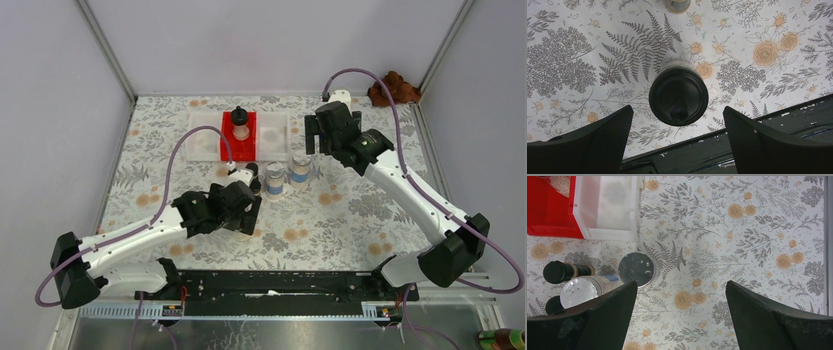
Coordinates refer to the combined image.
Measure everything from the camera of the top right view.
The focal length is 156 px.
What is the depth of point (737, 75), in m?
0.265
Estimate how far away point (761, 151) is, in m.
0.081
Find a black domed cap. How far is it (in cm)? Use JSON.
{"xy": [678, 95], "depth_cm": 15.4}
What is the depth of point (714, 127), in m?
0.289
